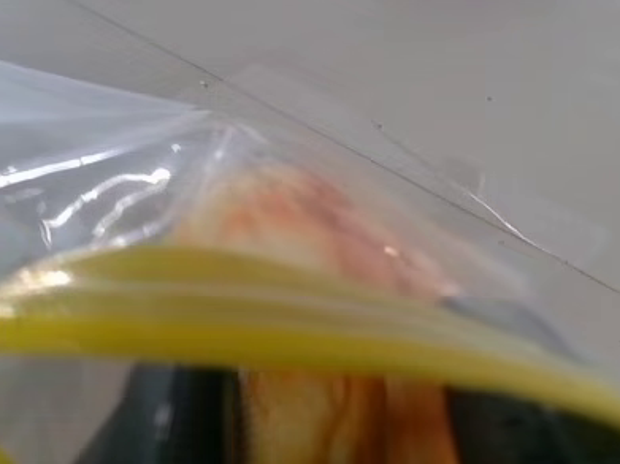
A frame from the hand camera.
Input: Give me the depth of pixel x=563, y=179. Measure in m.
Output: 0.268
Input: Depth reading at pixel x=535, y=206? Measure in m.
Output: 0.250
Input: Find the depth of pixel x=508, y=138. Measure in m.
Output: 0.283
Input: Pixel x=265, y=441 or pixel x=568, y=219, which one's closer?
Output: pixel x=265, y=441
Input: depth of pixel x=317, y=422
Measure in m.
Output: 0.076
Input: camera to pixel x=501, y=219 distance pls
Measure in m.
Output: 0.241
